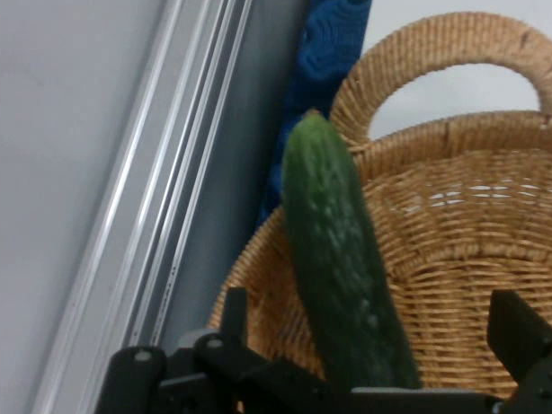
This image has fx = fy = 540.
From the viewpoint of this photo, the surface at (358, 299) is 21.6 centimeters away.
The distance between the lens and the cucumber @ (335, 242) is 21.8 centimeters.
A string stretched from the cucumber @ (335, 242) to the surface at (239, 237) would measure 44.5 centimeters.
